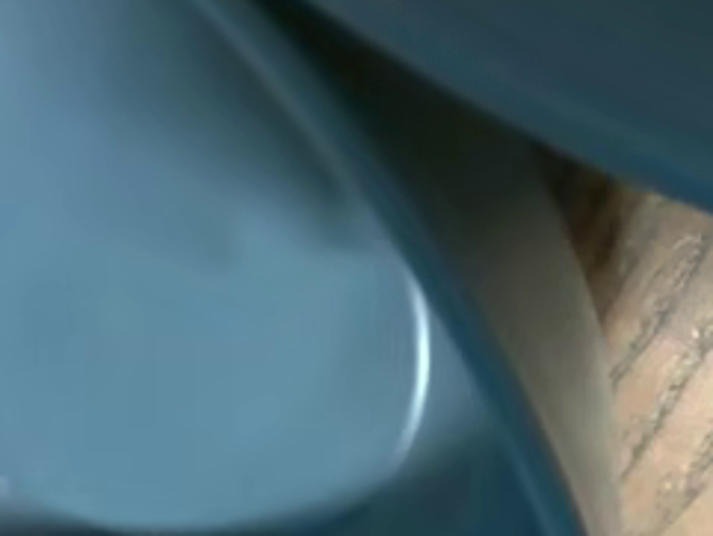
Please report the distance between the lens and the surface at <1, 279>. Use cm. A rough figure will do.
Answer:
14 cm or so.
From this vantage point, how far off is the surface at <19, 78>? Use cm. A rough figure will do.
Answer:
Estimated at 13 cm.
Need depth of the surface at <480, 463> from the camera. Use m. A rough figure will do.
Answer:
It's about 0.12 m away.
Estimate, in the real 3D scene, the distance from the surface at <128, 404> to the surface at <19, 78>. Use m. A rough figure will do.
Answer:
Somewhere around 0.05 m.
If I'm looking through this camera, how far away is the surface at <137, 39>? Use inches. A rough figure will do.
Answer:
Its depth is about 5 in.
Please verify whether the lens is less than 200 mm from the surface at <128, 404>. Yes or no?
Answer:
yes
